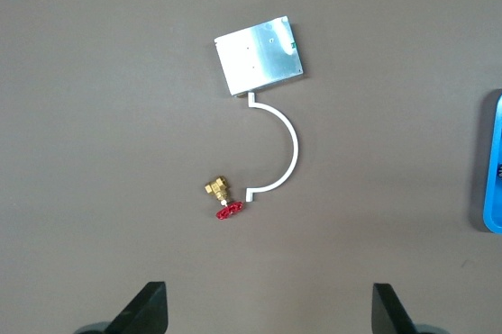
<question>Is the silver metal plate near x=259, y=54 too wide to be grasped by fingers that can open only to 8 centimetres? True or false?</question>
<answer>true</answer>
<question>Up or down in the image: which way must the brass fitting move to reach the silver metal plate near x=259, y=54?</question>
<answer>up</answer>
